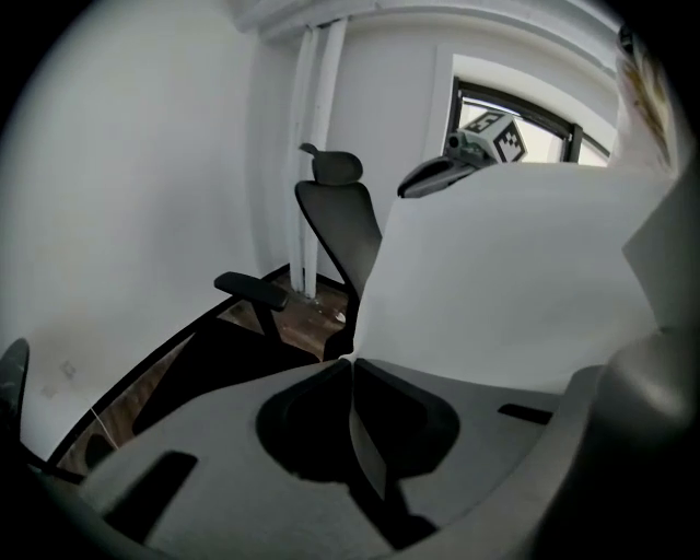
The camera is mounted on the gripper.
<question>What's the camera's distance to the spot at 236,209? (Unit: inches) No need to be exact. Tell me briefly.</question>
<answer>Seen from the camera, the spot at 236,209 lies at a depth of 39in.</answer>
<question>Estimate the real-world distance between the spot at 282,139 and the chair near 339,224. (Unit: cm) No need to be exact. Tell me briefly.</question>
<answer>Going straight from the spot at 282,139 to the chair near 339,224 covers 114cm.</answer>
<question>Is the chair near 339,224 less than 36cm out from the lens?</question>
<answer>no</answer>
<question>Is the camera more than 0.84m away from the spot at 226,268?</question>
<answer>yes</answer>
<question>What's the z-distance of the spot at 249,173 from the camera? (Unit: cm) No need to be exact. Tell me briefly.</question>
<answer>In camera coordinates, the spot at 249,173 has a depth of 95cm.</answer>
